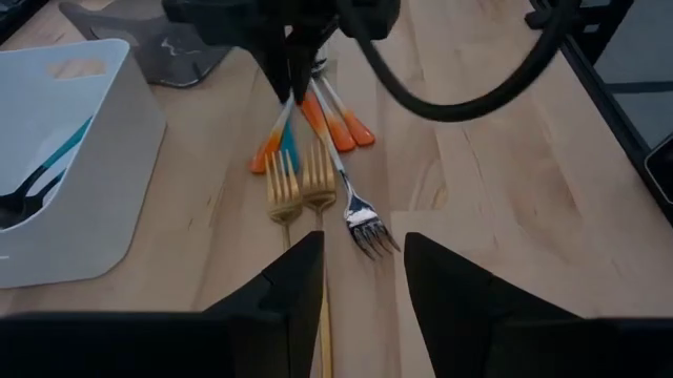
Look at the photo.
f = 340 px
(1) Suppose the blue handle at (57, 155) moved straight down the image without any sideways drift. Would it end up in the right half of the frame?
Solution: No
(2) Sharing only one half of the picture, right or left, which half would mostly show the blue handle?
Solution: Left
